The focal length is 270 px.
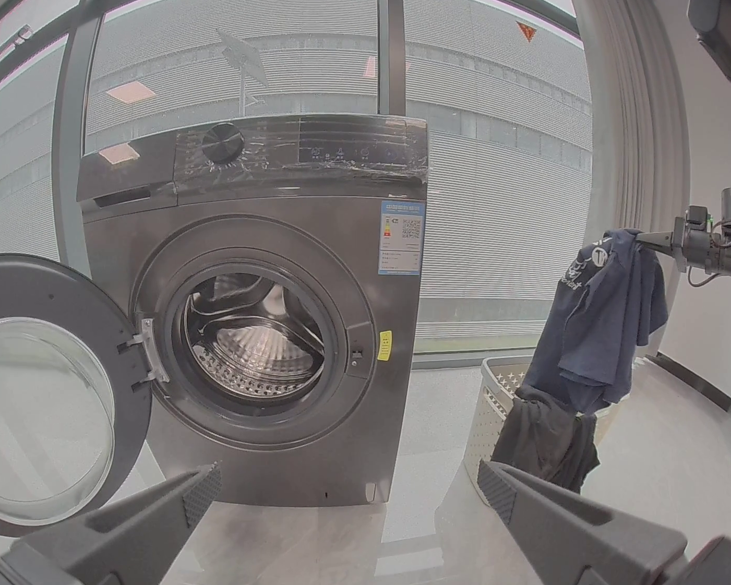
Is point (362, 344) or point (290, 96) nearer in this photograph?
point (362, 344)

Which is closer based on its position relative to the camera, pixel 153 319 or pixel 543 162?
pixel 153 319

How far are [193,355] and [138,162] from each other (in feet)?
1.239

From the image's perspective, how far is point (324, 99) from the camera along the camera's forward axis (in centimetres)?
98.1

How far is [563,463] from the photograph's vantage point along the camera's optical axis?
46.9 cm

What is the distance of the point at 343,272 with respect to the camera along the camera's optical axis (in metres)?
0.412

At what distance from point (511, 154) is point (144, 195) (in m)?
1.410

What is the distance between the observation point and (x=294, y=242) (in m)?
0.394

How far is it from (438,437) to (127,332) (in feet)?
3.059

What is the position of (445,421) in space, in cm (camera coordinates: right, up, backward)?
(30.7, -47.7, -92.5)

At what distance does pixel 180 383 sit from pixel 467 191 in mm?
1284

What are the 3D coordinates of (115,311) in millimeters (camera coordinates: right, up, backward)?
(-395, -18, -326)

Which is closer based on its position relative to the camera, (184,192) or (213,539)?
(184,192)

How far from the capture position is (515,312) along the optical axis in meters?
1.407

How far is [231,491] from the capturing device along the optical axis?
50.3cm

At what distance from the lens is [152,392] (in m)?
0.415

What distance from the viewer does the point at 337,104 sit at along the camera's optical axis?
99.3 cm

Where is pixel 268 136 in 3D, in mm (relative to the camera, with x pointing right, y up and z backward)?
(-131, 223, -344)

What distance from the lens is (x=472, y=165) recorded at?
115.5 cm

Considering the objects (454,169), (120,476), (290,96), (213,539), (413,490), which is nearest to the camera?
(120,476)

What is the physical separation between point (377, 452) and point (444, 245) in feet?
3.223

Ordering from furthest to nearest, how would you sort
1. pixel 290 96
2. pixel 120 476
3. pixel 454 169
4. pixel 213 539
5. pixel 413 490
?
pixel 454 169, pixel 290 96, pixel 413 490, pixel 213 539, pixel 120 476

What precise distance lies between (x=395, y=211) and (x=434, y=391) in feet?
3.132
